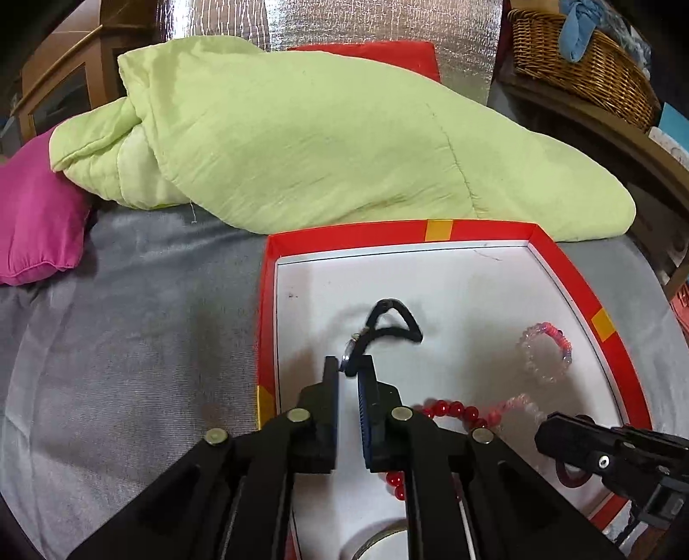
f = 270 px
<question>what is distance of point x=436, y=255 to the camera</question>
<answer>I'd say 20.9 cm.</answer>
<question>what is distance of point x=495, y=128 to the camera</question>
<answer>I'd say 20.3 cm.</answer>
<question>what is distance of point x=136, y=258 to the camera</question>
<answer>I'd say 23.5 cm.</answer>
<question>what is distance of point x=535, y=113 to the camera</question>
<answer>I'd say 59.3 cm.</answer>
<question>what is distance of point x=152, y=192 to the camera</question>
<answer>I'd say 18.5 cm.</answer>
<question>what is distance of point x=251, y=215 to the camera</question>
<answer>I'd say 20.5 cm.</answer>
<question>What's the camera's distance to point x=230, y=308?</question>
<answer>Depth: 18.5 cm.</answer>
